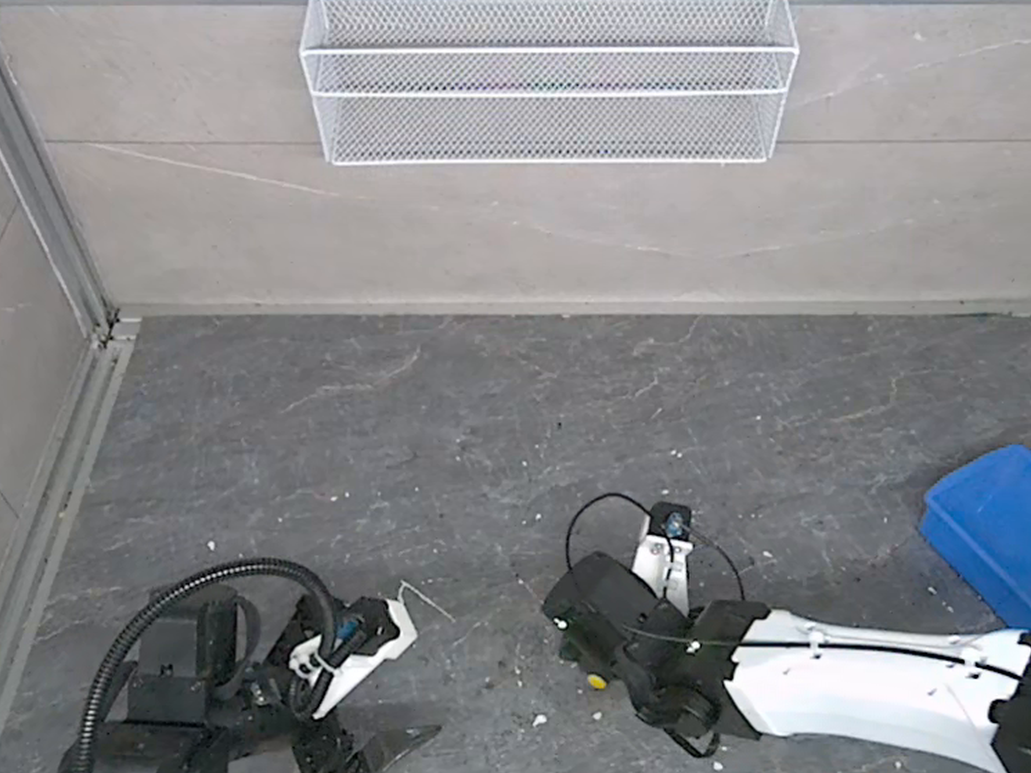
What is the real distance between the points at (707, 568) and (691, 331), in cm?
32.6
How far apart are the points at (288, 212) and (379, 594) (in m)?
0.461
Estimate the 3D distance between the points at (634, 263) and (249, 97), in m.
0.475
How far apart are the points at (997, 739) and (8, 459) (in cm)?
99.7
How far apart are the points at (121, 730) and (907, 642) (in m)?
0.462
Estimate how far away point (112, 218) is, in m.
1.168
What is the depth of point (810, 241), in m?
1.195
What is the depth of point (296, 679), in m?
0.691
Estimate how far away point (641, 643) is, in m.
0.689
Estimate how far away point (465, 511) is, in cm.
105.2
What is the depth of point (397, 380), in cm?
116.8
